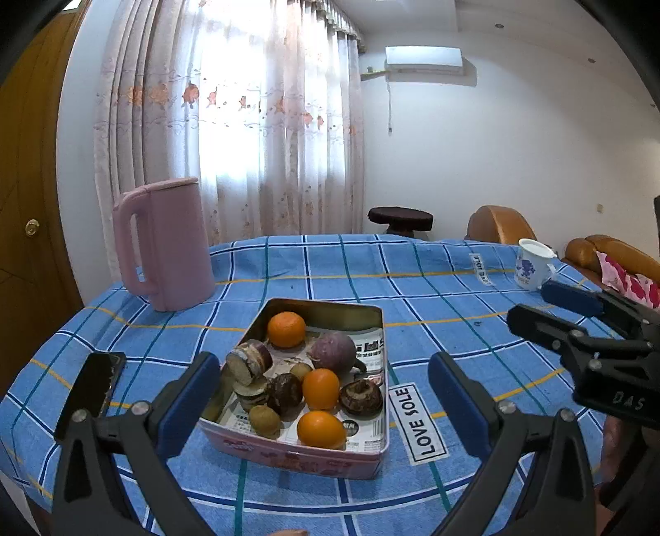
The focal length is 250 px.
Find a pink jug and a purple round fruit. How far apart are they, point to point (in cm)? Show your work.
Pink jug: pixel (165, 256), depth ≈ 34.2 cm
Purple round fruit: pixel (333, 351), depth ≈ 23.9 cm
Difference in the image plane ≈ 28.1 cm
Depth difference = 34.2 − 23.9 = 10.3 cm
Total distance = √(difference in the image plane² + depth difference²) = √(28.1² + 10.3²) = 29.9 cm
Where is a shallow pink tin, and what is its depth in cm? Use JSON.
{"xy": [297, 452], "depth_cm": 14.4}
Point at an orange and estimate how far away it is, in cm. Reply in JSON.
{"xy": [287, 329], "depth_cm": 29.1}
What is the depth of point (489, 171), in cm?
193.5
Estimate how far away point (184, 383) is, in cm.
7.8
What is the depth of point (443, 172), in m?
2.175
